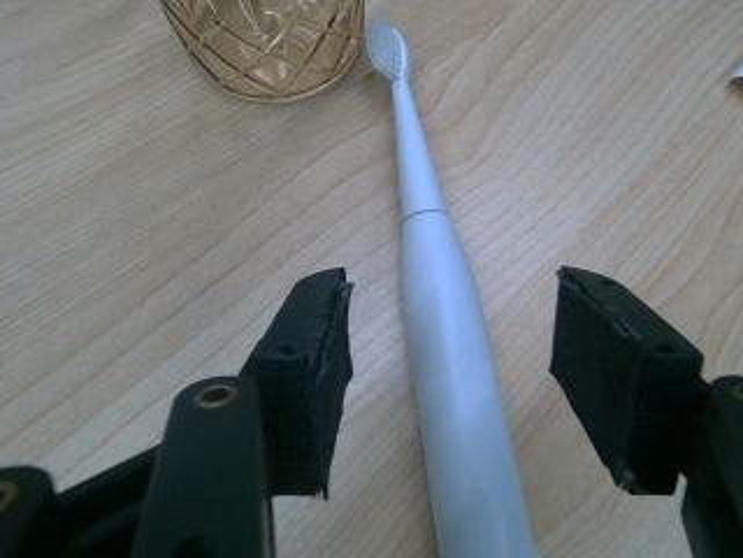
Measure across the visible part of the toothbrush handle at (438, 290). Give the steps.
Actual span ≈ 2.3 cm
Edges: (401, 299), (474, 283)
Apparent span = √((474 - 401)² + (299 - 283)²) = 75 px
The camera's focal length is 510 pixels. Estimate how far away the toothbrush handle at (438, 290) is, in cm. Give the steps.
Distance = focal length · actual span / apparent span = 510 · 2.3 / 75 = 15.6 cm
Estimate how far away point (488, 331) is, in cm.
16.8
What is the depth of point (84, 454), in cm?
15.2
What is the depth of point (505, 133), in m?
0.193
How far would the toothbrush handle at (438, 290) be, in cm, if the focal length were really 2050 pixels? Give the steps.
Distance = focal length · actual span / apparent span = 2050 · 2.3 / 75 = 62.9 cm
